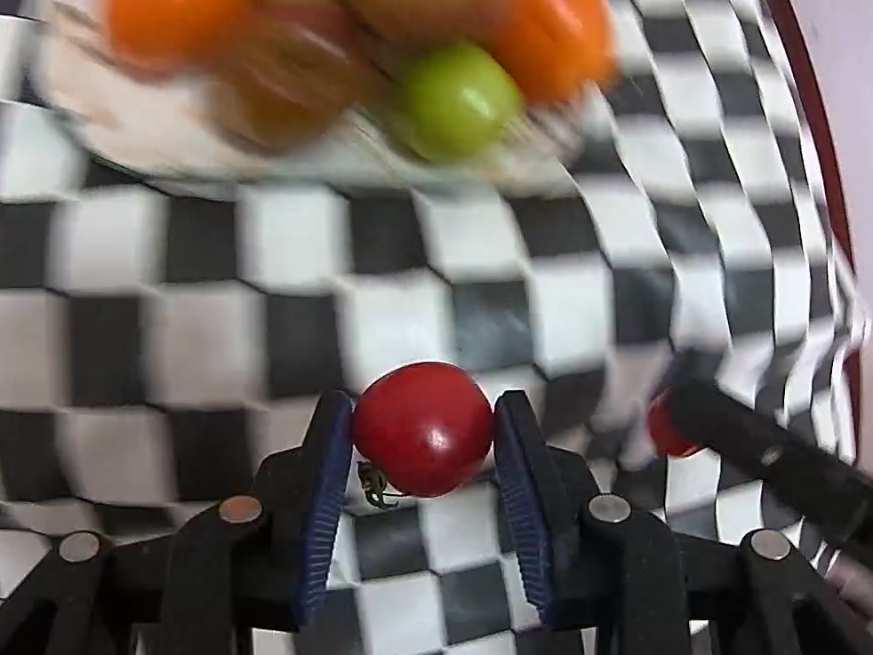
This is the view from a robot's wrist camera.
- False or true: from the camera, it is false that the small red tomato located at (422, 422) is right of the bright orange located at (556, 37)?
- true
- A speaker who always confuses left and right asks for 'the right one' of the bright orange located at (556, 37) and the small red tomato located at (422, 422) in this picture. Which do they actually want, the small red tomato located at (422, 422) or the bright orange located at (556, 37)?
- the small red tomato
- If pixel rows were numbered from the bottom of the photo upward, which of the small red tomato located at (422, 422) or the bright orange located at (556, 37) would sit on a lower-numbered row?
- the small red tomato
- If you read the image row by row starting at the bottom edge, which of the small red tomato located at (422, 422) or the bright orange located at (556, 37) comes up first?
- the small red tomato
